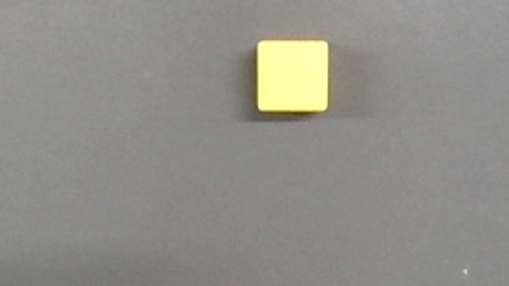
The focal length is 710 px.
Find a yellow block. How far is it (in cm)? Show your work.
Position in the image: (292, 66)
Edge pixels: (292, 41), (292, 112)
Size in pixels = 112 - 41 = 71 px
True size ≈ 5.1 cm
Distance = focal length · true size / size in pixels = 710 · 5.1 / 71 = 51.0 cm
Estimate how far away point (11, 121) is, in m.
0.571
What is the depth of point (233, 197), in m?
0.572
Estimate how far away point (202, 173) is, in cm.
57.1
